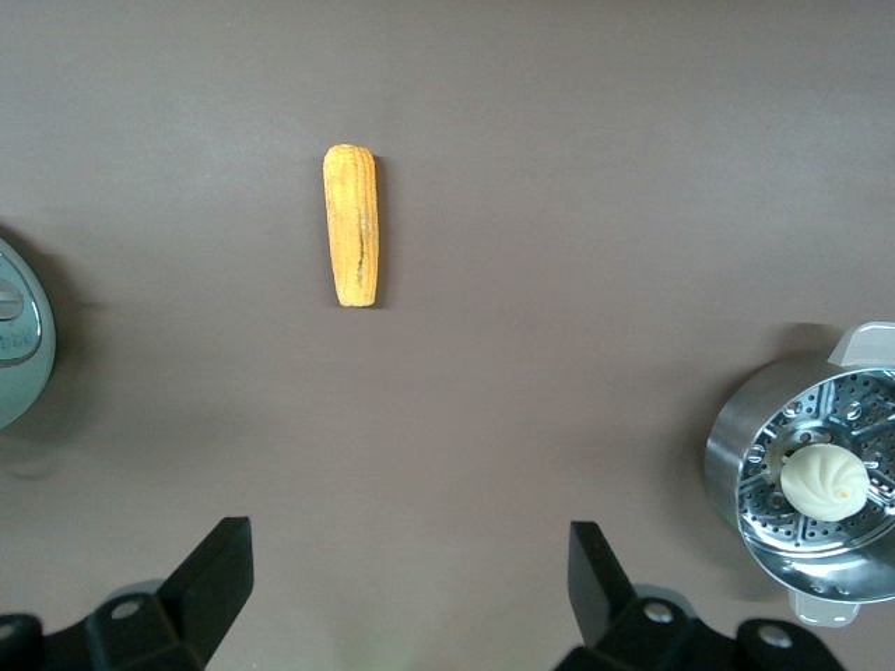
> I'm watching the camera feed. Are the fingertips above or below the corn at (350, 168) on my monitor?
below
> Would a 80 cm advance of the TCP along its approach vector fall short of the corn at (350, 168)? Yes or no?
no
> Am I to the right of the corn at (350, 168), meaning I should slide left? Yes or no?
yes
